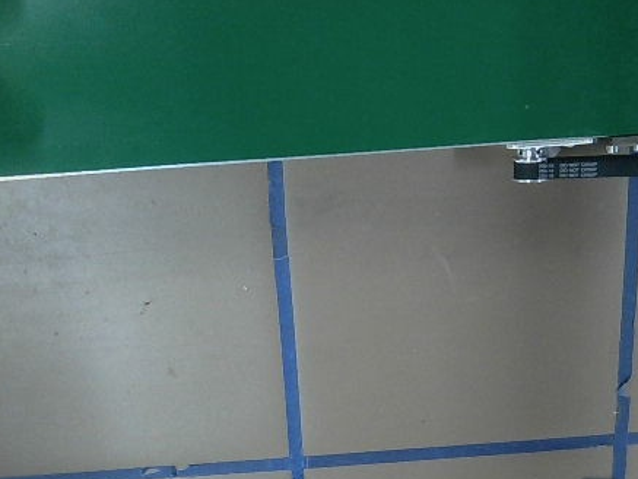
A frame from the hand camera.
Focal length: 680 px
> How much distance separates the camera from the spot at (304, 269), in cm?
45.8 centimetres
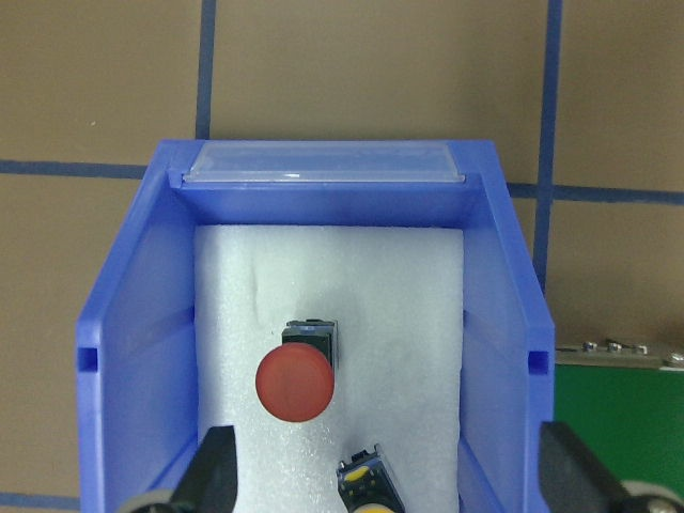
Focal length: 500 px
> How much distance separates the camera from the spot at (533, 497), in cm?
21.2 centimetres
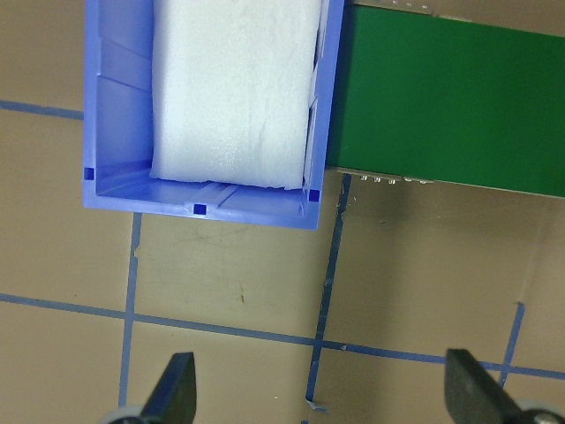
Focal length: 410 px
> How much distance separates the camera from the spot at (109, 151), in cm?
36.4 centimetres
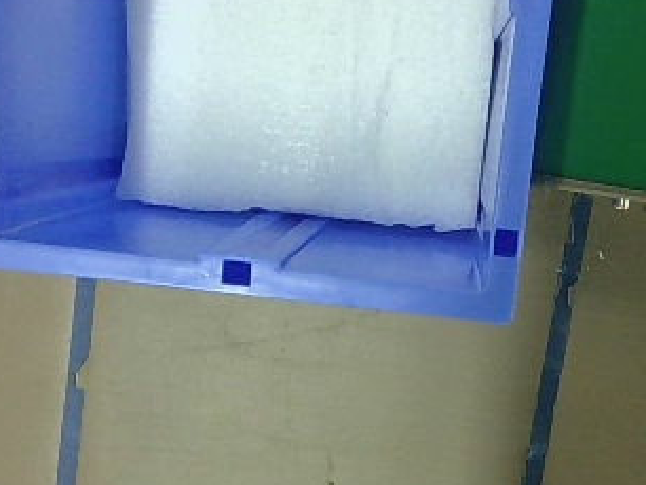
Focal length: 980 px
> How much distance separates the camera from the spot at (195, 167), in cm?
45.9 centimetres
